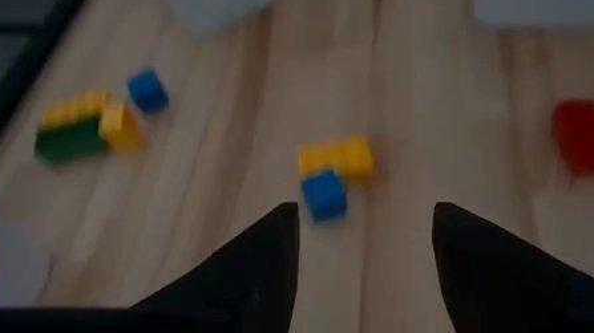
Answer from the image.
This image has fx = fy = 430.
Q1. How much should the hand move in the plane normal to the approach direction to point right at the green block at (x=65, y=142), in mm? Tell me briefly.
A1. Shift 265 millimeters to the left and 75 millimeters down.

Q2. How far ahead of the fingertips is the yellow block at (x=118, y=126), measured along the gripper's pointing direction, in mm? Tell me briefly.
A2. Still 287 millimeters.

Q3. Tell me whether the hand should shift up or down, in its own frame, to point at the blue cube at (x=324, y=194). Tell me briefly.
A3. Move down.

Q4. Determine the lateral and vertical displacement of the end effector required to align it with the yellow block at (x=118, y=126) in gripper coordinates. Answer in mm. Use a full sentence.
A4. Move the gripper 211 millimeters to the left and 60 millimeters down.

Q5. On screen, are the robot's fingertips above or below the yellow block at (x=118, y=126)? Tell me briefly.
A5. In the picture, the robot's fingertips are below the yellow block at (x=118, y=126).

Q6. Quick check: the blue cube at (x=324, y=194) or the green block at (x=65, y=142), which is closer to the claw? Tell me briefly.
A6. The blue cube is nearest.

